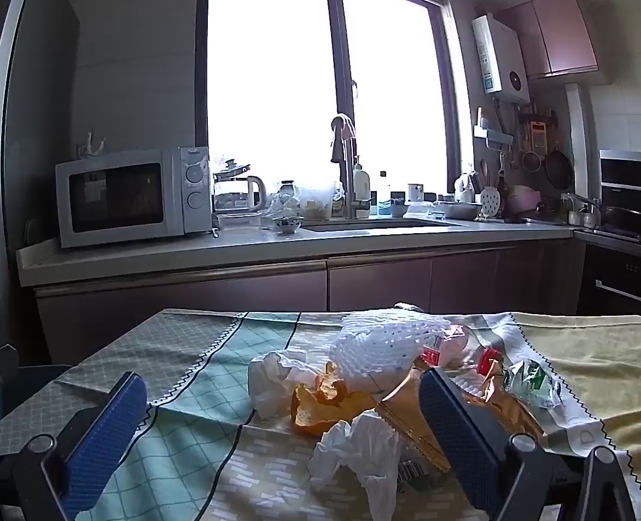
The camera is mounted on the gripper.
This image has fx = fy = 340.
**Quick one: depth of point (2, 271)? Reply in plain English.**
The distance from the camera to point (2, 271) is 47.4 cm.

**How far back from the lens is point (548, 153)? Reply in plain English.**
The camera sees point (548, 153) at a depth of 176.6 cm.

**Find the real distance, not the image one, between point (351, 316) and point (195, 80). Reply in plain English.**
The real-world distance between point (351, 316) and point (195, 80) is approximately 124.2 cm.

